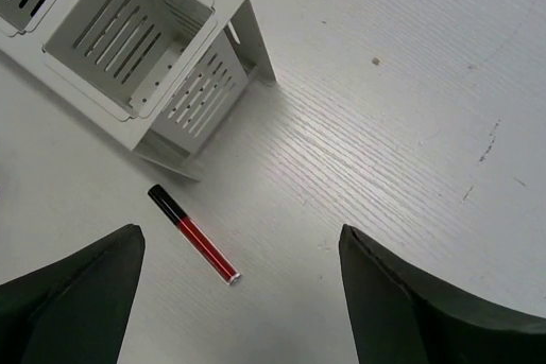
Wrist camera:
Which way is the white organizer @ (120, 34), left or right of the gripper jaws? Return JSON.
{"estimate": "left"}

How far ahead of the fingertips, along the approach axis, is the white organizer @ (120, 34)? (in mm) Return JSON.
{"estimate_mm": 184}

